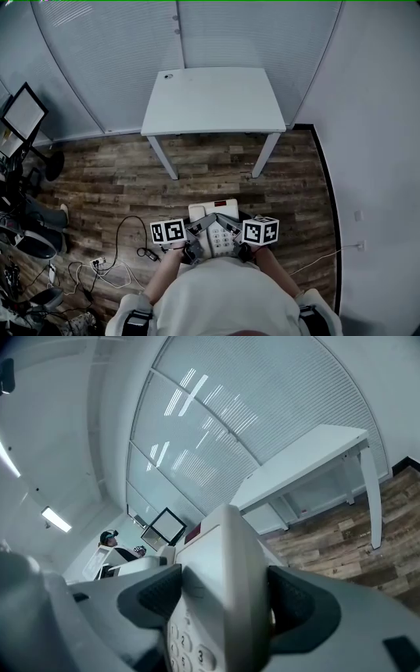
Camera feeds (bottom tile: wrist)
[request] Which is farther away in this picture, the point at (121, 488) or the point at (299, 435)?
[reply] That's the point at (121, 488).
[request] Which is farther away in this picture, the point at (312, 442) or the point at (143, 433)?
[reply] That's the point at (143, 433).
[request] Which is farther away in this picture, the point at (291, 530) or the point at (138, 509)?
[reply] That's the point at (138, 509).
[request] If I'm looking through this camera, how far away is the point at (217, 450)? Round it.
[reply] 114 centimeters.
